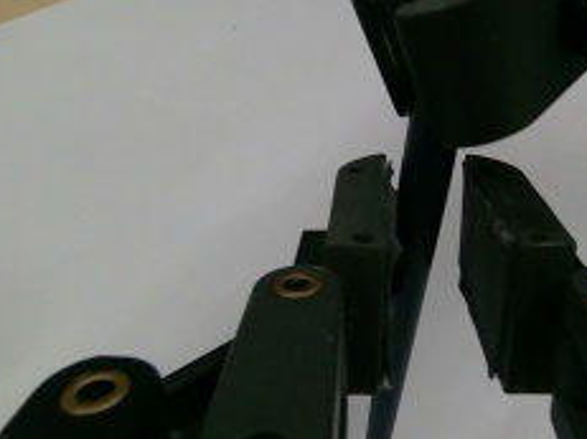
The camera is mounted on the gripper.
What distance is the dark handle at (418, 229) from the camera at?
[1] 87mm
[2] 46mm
1
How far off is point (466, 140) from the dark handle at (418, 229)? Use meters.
0.020m
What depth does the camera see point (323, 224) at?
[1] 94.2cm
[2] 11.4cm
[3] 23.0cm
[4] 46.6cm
3
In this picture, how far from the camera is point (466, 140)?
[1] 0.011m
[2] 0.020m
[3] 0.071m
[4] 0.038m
3
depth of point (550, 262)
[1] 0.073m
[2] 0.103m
1
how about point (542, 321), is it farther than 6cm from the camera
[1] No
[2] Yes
2
